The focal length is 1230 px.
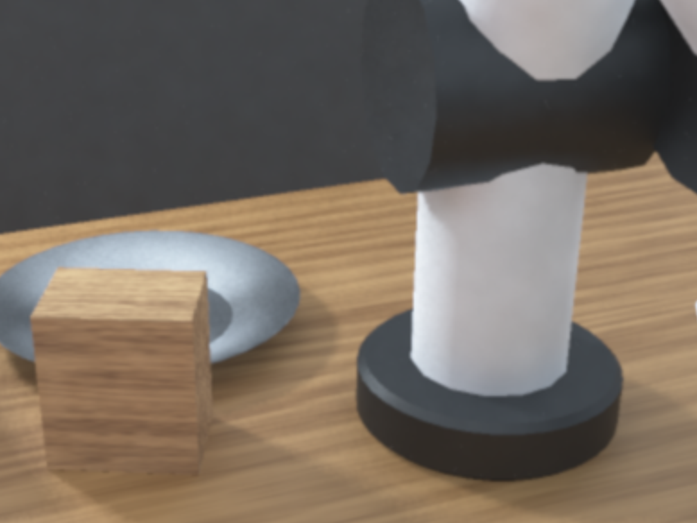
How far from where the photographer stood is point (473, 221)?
604 mm

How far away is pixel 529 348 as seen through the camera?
633 mm

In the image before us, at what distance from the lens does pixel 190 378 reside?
0.606 metres

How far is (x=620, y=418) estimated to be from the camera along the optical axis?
690 mm

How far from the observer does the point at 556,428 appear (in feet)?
2.040

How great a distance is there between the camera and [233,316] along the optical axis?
2.565ft

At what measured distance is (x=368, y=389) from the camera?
2.152 ft

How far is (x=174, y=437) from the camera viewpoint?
2.037 feet
